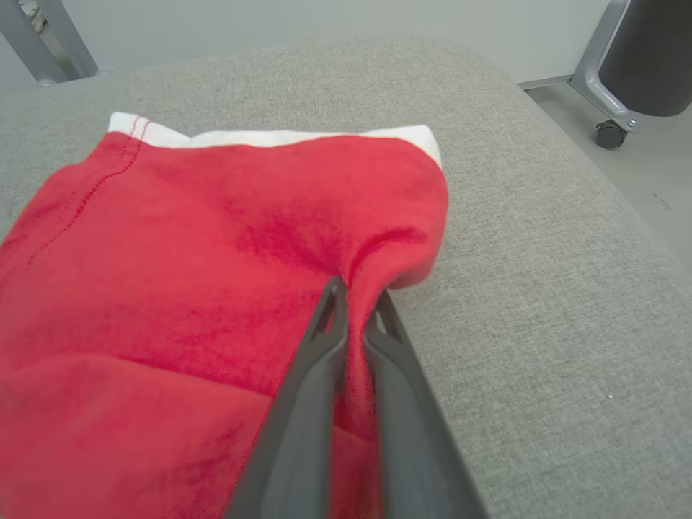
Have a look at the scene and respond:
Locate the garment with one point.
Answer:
[169,274]

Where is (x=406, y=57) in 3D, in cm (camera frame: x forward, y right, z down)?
(30.1, 5.2, -17.2)

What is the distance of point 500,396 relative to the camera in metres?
0.145

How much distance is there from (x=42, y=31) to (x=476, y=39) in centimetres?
71.0

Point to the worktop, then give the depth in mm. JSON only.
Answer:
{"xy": [565, 288], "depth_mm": 174}

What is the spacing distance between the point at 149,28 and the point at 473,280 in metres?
0.593

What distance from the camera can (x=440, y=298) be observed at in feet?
0.554

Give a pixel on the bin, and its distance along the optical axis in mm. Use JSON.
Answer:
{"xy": [680, 50], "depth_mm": 689}

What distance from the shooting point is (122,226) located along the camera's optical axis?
0.148 meters

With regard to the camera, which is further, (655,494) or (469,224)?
(469,224)

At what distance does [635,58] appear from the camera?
0.736 meters

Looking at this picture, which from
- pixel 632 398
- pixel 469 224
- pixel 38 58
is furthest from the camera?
pixel 38 58

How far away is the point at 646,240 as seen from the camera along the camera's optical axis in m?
0.191

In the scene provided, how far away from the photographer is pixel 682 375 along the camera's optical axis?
0.148 m

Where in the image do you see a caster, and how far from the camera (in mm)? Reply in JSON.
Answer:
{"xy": [608, 135], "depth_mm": 738}

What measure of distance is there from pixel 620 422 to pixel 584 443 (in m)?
0.019

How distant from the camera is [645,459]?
13.1cm

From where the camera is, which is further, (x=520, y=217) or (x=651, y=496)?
(x=520, y=217)

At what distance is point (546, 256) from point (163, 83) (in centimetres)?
28.6

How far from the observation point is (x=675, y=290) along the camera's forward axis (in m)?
0.172

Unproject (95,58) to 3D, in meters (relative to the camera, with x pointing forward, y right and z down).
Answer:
(0.515, -0.377, -0.302)
